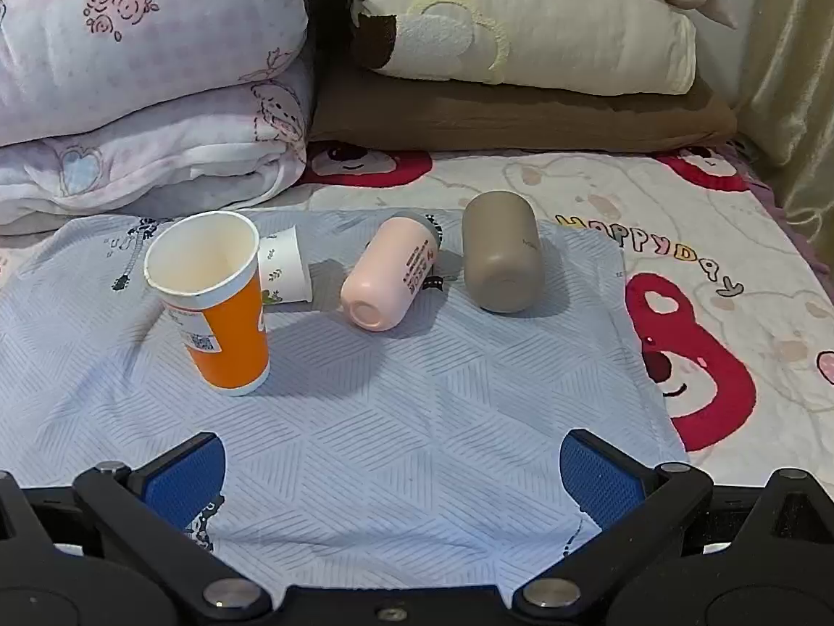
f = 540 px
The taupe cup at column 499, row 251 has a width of 0.074 m.
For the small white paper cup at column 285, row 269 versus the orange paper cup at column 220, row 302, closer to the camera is the orange paper cup.
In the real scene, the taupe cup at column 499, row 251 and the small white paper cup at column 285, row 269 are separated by 0.189 m, point to point.
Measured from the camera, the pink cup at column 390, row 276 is 0.460 m away.
